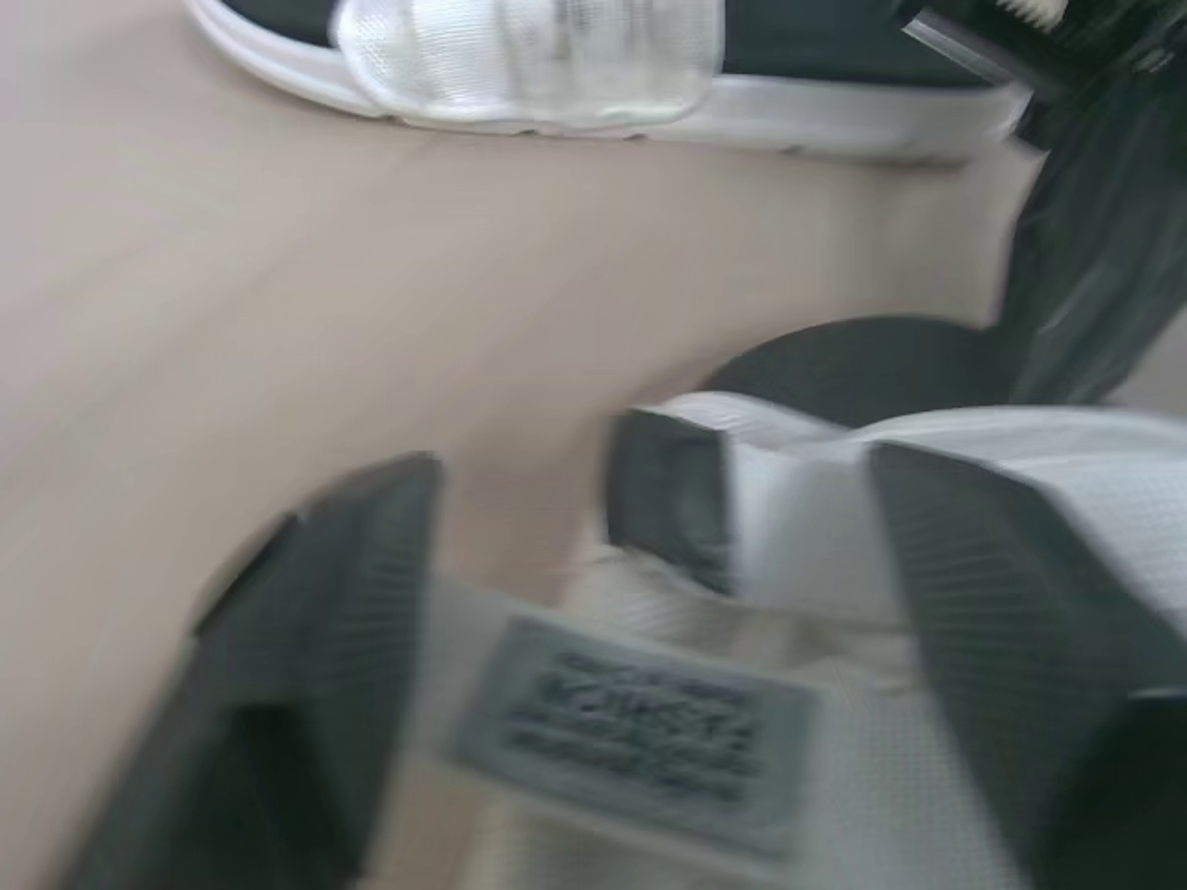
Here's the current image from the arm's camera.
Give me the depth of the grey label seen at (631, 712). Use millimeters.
82mm
